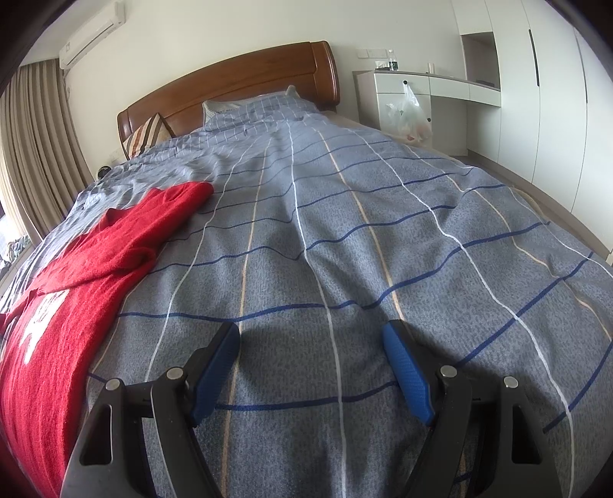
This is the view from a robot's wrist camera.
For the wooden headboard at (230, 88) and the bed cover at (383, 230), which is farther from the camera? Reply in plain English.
The wooden headboard lies farther out.
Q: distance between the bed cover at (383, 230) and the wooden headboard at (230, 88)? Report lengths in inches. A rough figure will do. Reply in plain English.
Best guess: 69 in.
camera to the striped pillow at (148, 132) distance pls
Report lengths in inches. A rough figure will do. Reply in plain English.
The camera is 50 in from the striped pillow at (148, 132).
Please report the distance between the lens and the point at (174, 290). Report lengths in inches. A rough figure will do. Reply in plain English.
Around 6 in.
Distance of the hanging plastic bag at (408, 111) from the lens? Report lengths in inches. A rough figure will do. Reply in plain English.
Estimated at 45 in.
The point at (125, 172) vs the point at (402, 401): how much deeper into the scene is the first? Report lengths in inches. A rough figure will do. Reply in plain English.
About 33 in further away.
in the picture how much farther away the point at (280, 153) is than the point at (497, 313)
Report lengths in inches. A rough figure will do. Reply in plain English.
About 10 in further away.
